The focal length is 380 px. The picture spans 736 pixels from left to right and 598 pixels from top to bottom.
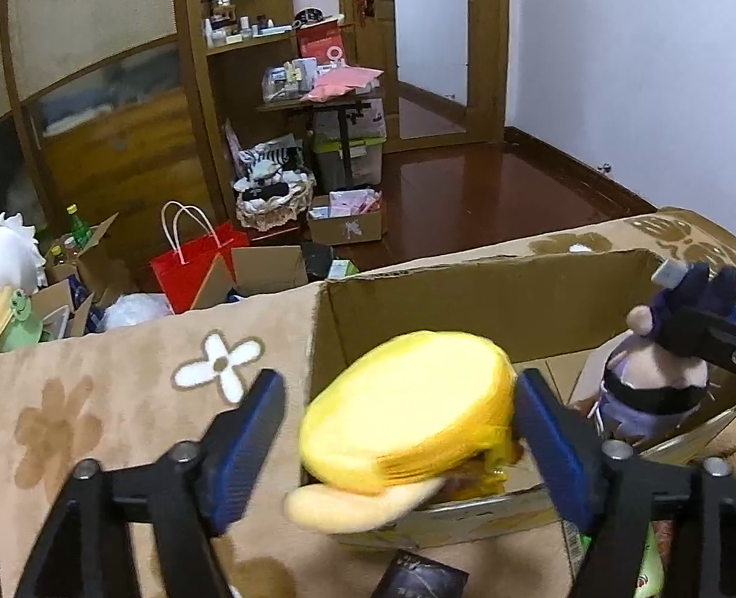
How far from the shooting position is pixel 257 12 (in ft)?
3.330

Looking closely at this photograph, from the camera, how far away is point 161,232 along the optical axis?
4.097 feet

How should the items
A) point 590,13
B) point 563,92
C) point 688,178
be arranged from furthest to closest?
1. point 563,92
2. point 590,13
3. point 688,178

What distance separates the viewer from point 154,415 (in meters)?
0.289

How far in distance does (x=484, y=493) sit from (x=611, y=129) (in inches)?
66.79

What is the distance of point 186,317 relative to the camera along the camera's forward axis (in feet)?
1.274

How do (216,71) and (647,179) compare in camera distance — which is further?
(647,179)

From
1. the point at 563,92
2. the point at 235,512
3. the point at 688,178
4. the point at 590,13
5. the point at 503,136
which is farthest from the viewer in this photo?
the point at 503,136

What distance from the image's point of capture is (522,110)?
1.796 m

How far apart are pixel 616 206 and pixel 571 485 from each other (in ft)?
5.602

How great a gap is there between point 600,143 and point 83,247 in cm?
198.1

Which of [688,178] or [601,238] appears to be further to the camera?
[688,178]

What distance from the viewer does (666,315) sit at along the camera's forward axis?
4.87 inches

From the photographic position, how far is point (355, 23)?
1387 millimetres

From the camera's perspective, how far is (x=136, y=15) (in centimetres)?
71.6

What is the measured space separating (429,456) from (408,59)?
77.60 inches

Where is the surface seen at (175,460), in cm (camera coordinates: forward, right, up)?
(7.3, -4.4, -3.7)

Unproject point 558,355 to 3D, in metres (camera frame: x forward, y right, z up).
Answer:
(0.290, 0.161, -0.050)

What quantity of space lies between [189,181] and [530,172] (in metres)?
1.571

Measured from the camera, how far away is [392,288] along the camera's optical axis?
0.774 ft

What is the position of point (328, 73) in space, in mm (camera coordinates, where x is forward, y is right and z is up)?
(976, -130, 667)

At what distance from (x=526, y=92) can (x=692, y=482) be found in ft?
7.136

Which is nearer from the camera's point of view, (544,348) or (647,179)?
(544,348)
